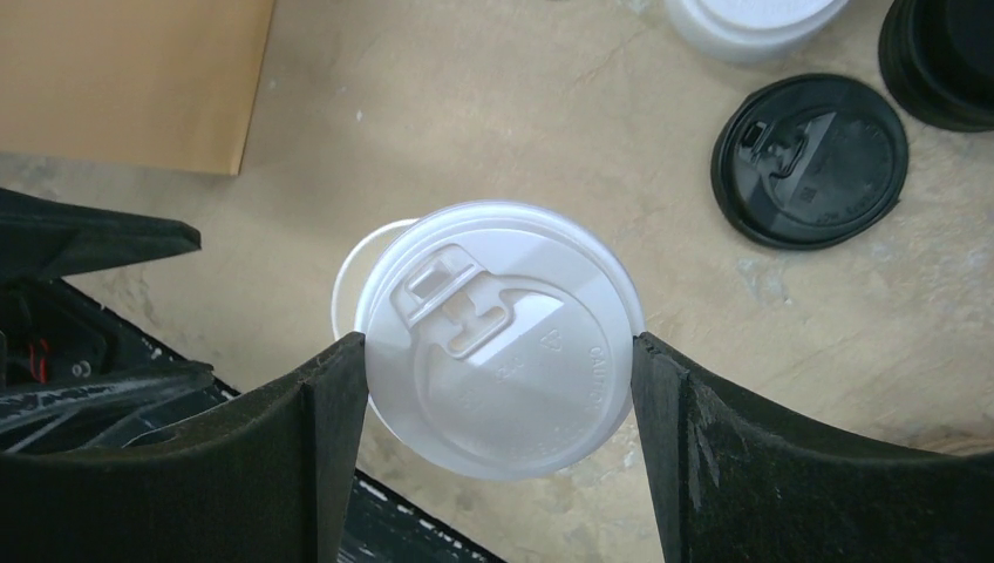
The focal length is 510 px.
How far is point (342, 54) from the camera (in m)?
0.335
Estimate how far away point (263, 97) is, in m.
0.355
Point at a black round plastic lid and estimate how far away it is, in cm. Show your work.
Position in the image: (809, 158)
Edge pixels: (772, 84), (845, 239)
Size in the image = √((845 - 772)² + (239 - 84)²) = 171 px
Physical size ≈ 8.6 cm
Depth = focal length · physical size / size in the image = 510 · 8.6 / 171 = 25.6 cm
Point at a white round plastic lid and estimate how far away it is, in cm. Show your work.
Position in the image: (498, 311)
Edge pixels: (474, 476), (519, 204)
Size in the image = √((519 - 474)² + (476 - 204)²) = 276 px
Physical size ≈ 8.1 cm
Depth = focal length · physical size / size in the image = 510 · 8.1 / 276 = 15.0 cm
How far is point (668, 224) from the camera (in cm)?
29.5
